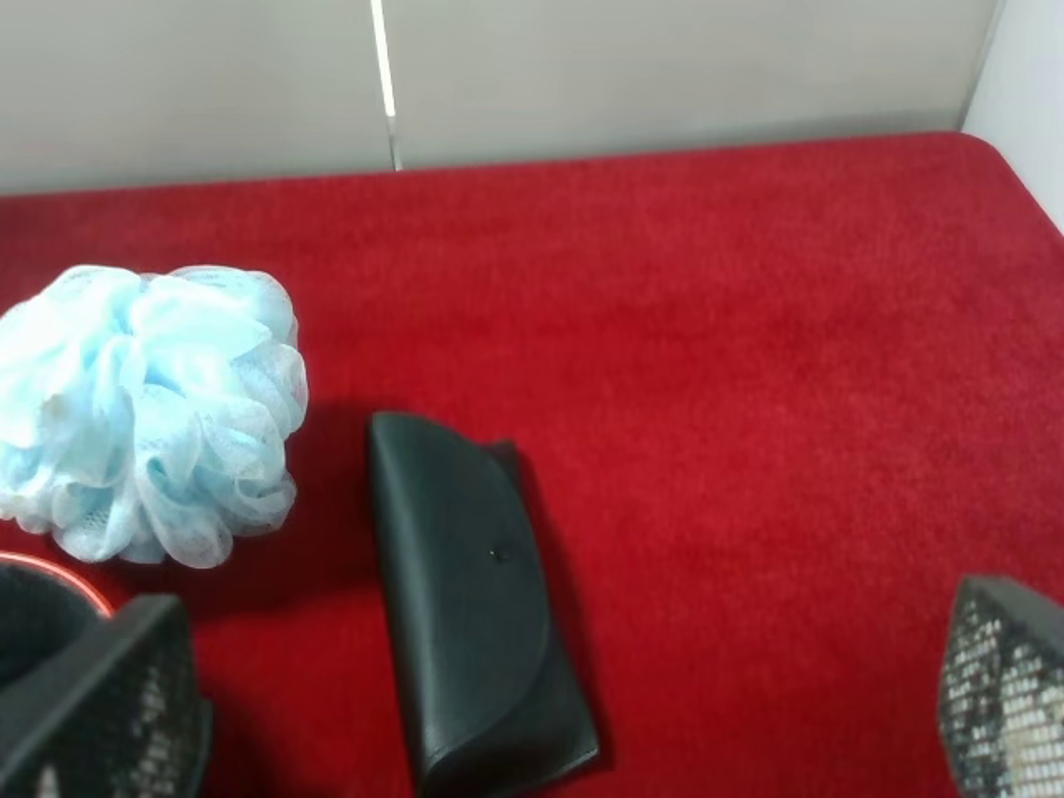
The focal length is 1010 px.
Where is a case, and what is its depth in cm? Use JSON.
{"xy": [474, 599], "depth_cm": 39.5}
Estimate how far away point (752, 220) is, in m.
0.618
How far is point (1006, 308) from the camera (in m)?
0.567
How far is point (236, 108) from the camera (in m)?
0.632
